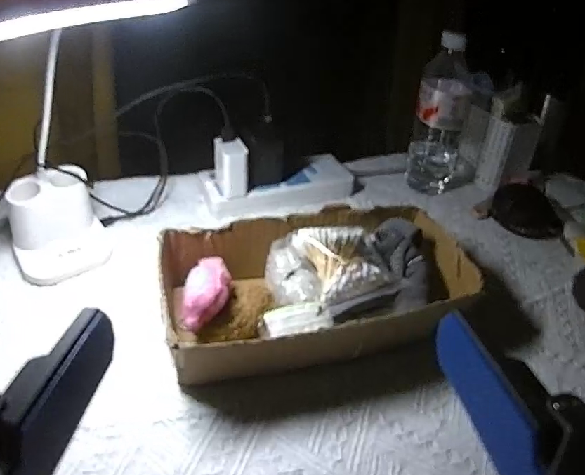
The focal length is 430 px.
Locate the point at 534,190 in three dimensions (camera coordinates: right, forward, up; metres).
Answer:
(0.333, 0.521, 0.057)

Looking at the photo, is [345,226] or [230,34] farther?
[230,34]

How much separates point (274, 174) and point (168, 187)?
0.142 m

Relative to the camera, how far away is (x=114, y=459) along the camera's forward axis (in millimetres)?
258

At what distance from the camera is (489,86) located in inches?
21.94

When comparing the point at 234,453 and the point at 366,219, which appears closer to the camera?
the point at 234,453

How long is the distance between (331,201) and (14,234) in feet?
1.257

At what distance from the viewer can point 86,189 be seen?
411 millimetres

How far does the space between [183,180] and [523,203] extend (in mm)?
453

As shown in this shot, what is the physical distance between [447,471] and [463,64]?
0.459m

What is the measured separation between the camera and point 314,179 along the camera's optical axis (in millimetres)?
542

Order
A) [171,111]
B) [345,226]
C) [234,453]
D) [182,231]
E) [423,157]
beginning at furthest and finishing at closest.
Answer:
[171,111] > [423,157] > [345,226] > [182,231] > [234,453]

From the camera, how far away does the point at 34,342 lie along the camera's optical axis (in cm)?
31.9

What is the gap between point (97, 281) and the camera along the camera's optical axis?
0.392 meters

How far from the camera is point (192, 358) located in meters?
0.283

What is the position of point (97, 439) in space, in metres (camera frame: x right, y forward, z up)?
(-0.139, 0.266, -0.151)

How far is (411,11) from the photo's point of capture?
3.141ft

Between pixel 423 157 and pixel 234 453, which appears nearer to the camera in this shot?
pixel 234 453

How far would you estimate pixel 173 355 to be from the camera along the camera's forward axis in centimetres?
28.4

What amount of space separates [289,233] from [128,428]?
0.215 m

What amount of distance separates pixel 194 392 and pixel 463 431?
21.7cm

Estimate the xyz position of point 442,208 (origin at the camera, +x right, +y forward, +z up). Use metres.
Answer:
(0.204, 0.562, 0.037)

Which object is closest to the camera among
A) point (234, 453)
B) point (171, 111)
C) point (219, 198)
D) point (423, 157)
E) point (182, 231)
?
point (234, 453)
